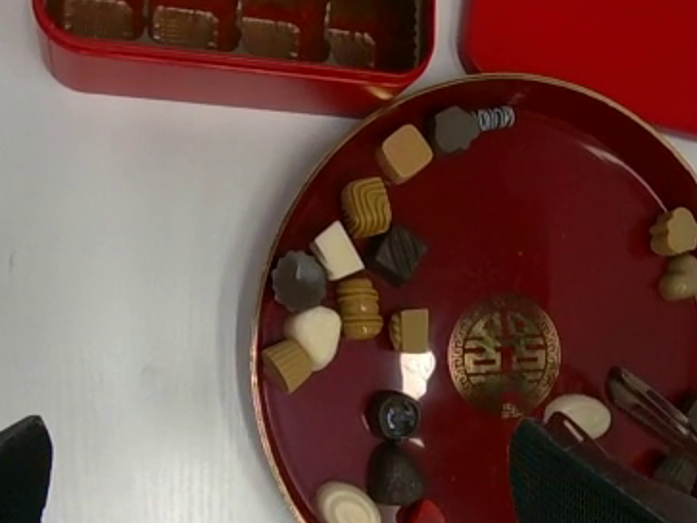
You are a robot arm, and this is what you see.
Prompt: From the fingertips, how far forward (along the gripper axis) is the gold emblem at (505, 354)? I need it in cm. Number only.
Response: 18.8

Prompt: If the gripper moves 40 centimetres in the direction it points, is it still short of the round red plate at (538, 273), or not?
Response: no

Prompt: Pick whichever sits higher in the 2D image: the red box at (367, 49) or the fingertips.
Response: the red box at (367, 49)

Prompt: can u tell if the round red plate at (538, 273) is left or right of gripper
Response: right

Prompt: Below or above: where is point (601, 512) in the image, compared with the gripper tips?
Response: below

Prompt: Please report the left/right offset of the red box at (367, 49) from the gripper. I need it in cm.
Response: right by 4.4

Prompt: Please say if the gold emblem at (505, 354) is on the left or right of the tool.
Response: right

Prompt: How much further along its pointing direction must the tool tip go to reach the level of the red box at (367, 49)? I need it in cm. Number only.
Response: 29.8

